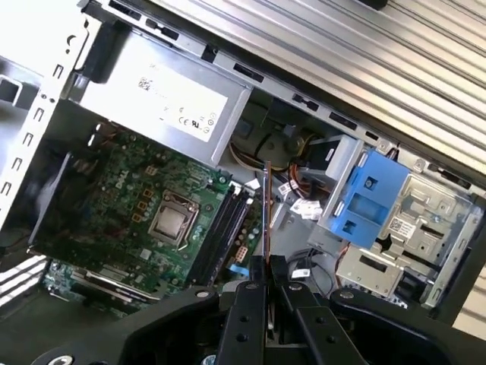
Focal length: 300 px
<question>The blue drive bracket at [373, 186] would end up on which side, left or right, if the picture were turned through 360°?</question>
<answer>right</answer>
<question>If the processor socket is tapped gently on its right side as the camera sees it, so it shifts a bit, are the blue drive bracket and the processor socket further apart or closer together afterwards?</question>
<answer>further apart</answer>
<question>With only the camera's flash as light, would the blue drive bracket receive more flash light than the processor socket?</question>
<answer>yes</answer>
<question>Would an on-camera flash light the processor socket more strongly than the blue drive bracket?</question>
<answer>no</answer>
